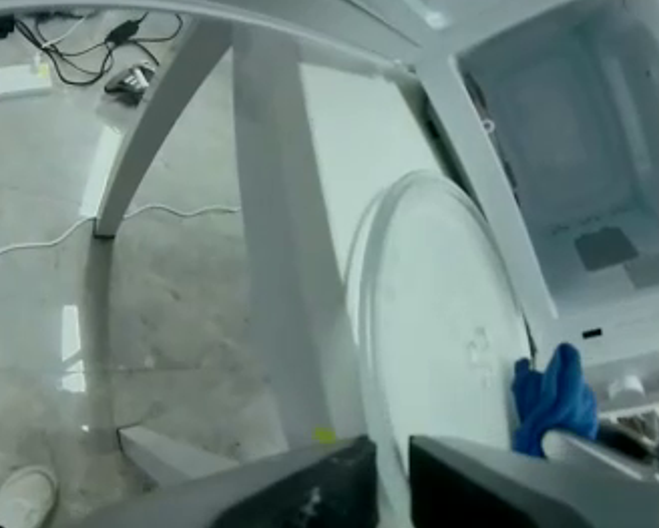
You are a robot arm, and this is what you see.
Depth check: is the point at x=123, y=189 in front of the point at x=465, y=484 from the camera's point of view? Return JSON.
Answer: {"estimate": false}
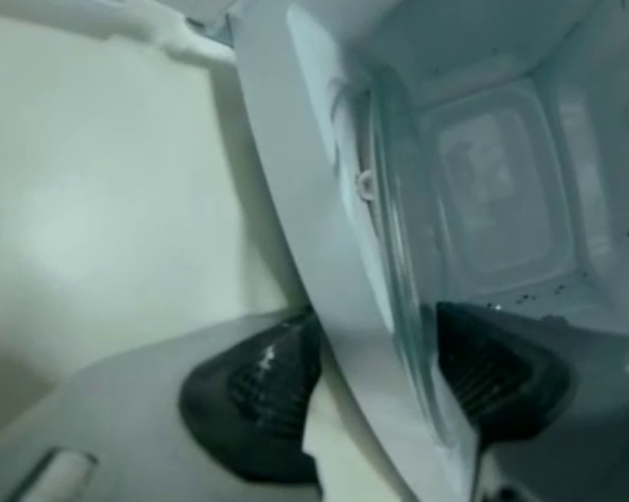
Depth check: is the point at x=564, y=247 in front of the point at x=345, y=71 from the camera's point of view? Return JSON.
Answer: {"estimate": false}
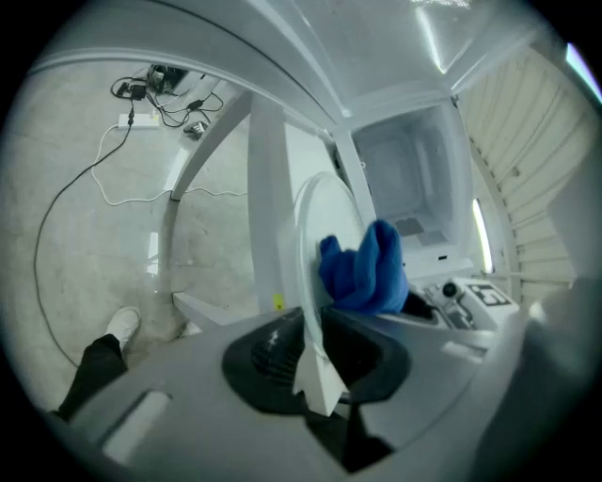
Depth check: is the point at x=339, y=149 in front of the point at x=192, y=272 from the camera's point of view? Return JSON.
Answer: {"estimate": true}
